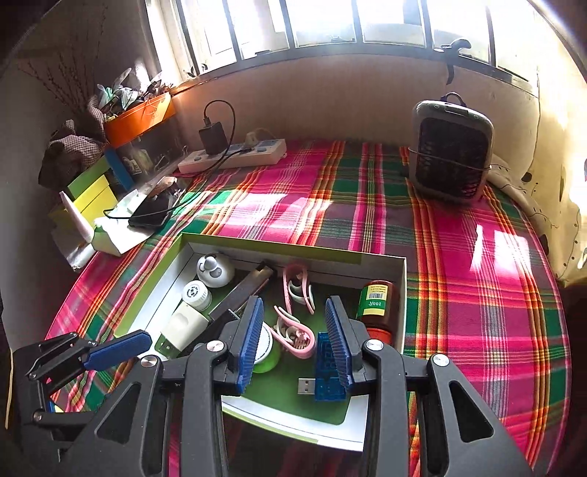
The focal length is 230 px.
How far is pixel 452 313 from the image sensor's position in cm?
16.0

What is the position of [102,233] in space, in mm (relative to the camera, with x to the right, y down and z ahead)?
(-312, -21, 275)

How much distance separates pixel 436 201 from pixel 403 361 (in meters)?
0.277

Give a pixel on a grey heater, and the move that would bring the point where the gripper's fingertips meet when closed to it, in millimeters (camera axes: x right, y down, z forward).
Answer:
[451,146], offset (198, -160, 79)

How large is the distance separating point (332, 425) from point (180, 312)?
16.2 centimetres

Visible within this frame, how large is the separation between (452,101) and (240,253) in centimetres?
35.3

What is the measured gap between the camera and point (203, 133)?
1.368ft

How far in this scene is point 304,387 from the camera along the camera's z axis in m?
0.140

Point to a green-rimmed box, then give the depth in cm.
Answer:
(402,290), 15.9 cm

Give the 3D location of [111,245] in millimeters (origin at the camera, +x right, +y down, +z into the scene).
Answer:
(-291, -2, 279)

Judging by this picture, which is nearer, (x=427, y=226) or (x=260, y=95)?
(x=427, y=226)

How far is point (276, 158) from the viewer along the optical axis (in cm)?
41.3

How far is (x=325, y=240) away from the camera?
252 millimetres

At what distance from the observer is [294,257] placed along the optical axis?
212 millimetres

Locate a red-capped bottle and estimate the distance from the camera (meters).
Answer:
(378, 305), 0.150 meters

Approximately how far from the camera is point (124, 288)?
0.253 meters

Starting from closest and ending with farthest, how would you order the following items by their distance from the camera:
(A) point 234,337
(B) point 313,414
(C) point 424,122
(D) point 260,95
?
(A) point 234,337, (B) point 313,414, (C) point 424,122, (D) point 260,95

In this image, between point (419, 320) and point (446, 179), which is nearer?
point (419, 320)

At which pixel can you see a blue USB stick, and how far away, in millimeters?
(328,371), 142 millimeters

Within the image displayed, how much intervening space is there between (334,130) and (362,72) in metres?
0.151

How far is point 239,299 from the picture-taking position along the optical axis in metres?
0.201
